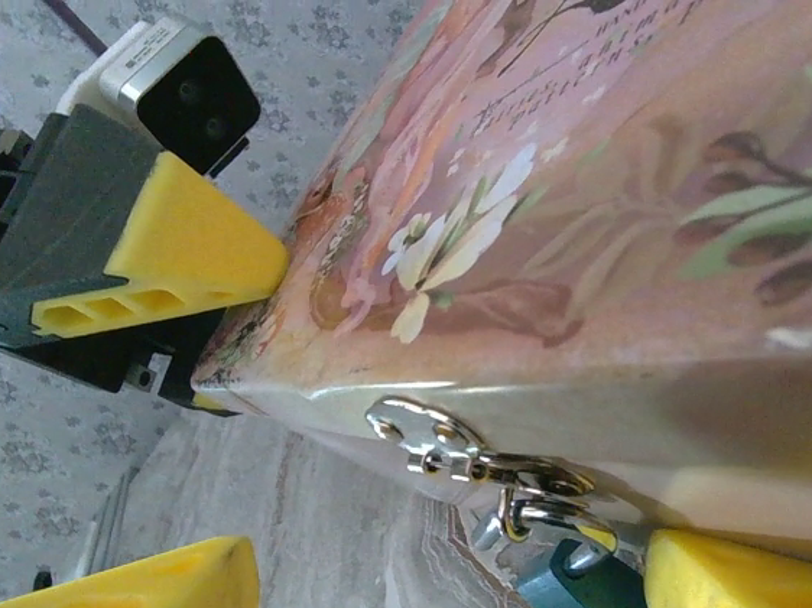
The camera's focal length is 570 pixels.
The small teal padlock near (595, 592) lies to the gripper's right.
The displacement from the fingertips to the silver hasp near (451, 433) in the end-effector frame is 0 millimetres to the left, 29 millimetres up and 6 millimetres back.
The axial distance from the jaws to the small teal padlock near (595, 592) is 6 millimetres.
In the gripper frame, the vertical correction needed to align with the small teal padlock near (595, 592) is 15 millimetres down.
